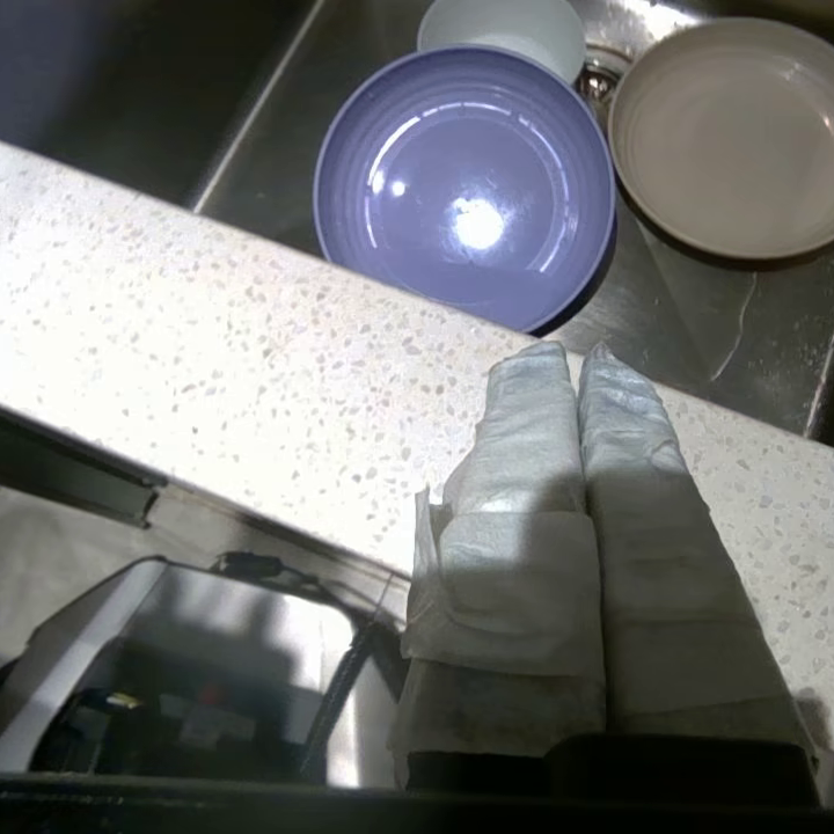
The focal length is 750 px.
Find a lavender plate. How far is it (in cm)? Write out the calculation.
Position in the image: (467, 187)
Endpoints: (331, 126), (612, 226)
Size in the image = √((612 - 331)² + (226 - 126)²) = 298 px
Actual size ≈ 19.3 cm
Distance from the camera = focal length · actual size / size in the image = 750 · 19.3 / 298 = 48.6 cm
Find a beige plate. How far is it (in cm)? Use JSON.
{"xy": [748, 136], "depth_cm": 54.7}
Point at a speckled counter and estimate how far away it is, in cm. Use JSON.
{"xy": [160, 337], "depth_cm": 28.5}
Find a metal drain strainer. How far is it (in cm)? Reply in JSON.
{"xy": [601, 72], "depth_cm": 57.3}
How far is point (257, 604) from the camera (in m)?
0.841
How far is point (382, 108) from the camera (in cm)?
48.9
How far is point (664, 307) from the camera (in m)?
0.520
